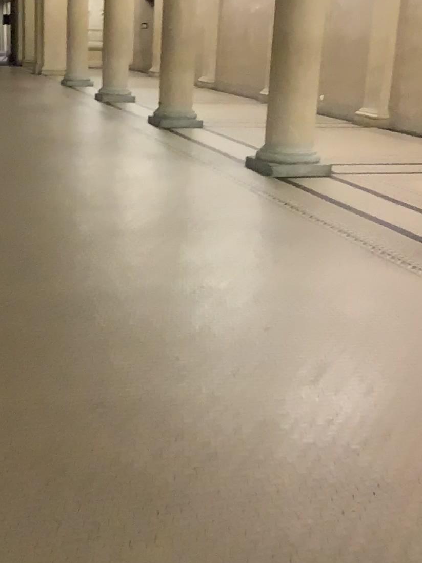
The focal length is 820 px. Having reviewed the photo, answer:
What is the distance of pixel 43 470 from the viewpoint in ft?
9.33

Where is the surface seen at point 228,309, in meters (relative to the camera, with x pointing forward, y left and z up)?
(4.57, -0.10, -0.15)

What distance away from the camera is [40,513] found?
261cm

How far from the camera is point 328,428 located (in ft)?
10.8

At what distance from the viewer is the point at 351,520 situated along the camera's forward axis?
2706 millimetres

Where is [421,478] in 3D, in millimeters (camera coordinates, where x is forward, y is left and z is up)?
(2992, -730, -683)

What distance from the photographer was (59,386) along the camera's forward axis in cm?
350

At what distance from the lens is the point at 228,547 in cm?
252

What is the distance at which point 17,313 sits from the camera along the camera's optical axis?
4.29 m

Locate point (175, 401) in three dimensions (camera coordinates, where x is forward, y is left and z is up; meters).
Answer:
(3.43, 0.15, -0.49)

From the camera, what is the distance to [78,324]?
420 cm

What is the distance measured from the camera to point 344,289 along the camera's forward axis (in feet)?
16.4
